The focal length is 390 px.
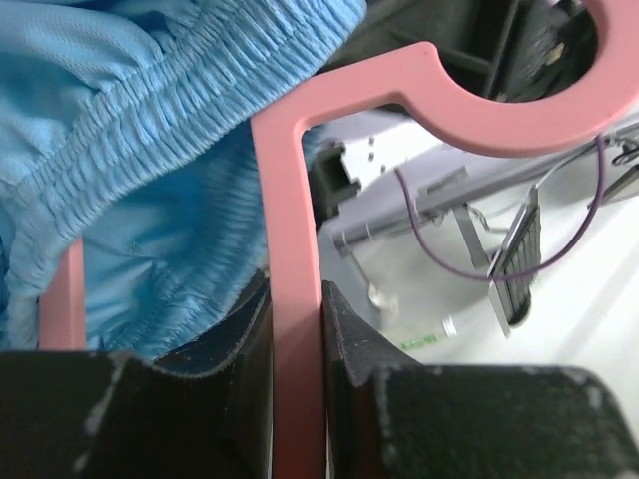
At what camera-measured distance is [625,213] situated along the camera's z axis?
91.0cm

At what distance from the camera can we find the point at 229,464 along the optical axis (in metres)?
0.07

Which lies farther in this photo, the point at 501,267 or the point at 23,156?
the point at 501,267

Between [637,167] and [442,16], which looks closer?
[442,16]

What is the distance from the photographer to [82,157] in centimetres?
14.3

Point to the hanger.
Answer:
[295, 249]

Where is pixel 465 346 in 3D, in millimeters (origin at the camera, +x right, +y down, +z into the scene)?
(455, 323, 1199)

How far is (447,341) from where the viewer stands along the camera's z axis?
1.19 meters

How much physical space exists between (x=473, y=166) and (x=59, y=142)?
74.6 cm

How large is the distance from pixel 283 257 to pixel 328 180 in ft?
1.09

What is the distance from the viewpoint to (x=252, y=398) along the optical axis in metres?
0.08

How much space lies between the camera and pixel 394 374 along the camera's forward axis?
0.115ft

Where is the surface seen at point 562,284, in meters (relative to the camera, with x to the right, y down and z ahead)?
(0.658, 0.116, 1.043)

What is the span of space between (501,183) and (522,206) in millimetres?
128

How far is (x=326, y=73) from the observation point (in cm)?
13.1

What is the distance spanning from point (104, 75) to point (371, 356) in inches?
5.26

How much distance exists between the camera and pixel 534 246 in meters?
0.71

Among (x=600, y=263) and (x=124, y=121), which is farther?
(x=600, y=263)

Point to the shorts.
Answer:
[140, 200]
